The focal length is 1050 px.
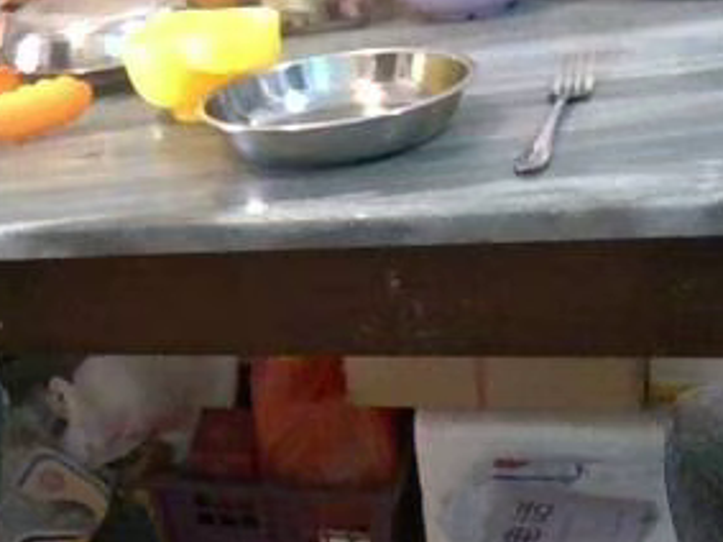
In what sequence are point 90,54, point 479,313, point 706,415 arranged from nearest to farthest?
point 706,415
point 479,313
point 90,54

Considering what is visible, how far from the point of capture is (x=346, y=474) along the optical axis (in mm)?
1192

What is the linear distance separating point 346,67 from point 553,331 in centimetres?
21.7

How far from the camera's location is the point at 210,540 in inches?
49.18

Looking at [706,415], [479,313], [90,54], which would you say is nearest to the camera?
[706,415]

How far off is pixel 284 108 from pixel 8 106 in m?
0.20

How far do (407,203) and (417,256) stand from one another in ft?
0.16

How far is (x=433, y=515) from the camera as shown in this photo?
1.09m

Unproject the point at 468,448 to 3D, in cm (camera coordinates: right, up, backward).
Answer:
(10.9, -18.4, -107.9)

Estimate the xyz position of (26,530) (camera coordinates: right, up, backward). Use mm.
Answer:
(-374, -289, -1118)

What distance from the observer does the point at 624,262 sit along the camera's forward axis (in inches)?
20.38

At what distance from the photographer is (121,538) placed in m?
1.27

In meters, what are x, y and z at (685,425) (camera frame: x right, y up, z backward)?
(0.031, -0.015, -0.103)

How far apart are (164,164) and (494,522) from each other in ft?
1.74

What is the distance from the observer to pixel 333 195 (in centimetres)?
53.0

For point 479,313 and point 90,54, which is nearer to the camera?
point 479,313

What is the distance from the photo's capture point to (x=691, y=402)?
105mm

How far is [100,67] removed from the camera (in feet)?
2.61

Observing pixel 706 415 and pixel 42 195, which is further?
pixel 42 195

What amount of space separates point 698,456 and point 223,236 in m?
0.44

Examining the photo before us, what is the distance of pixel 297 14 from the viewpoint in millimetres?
895

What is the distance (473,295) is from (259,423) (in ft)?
2.29
